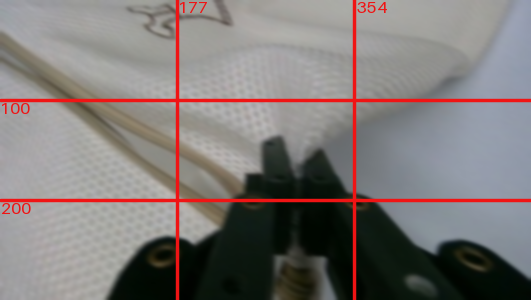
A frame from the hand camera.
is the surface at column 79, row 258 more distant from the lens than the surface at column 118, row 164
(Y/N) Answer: N.
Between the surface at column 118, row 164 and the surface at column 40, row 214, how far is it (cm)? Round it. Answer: 4 cm.
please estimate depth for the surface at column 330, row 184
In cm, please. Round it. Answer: 8 cm.
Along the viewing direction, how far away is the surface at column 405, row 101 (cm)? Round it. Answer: 12 cm.
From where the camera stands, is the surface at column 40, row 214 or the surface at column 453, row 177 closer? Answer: The surface at column 40, row 214.
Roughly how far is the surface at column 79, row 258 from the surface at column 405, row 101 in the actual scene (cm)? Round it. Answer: 15 cm.
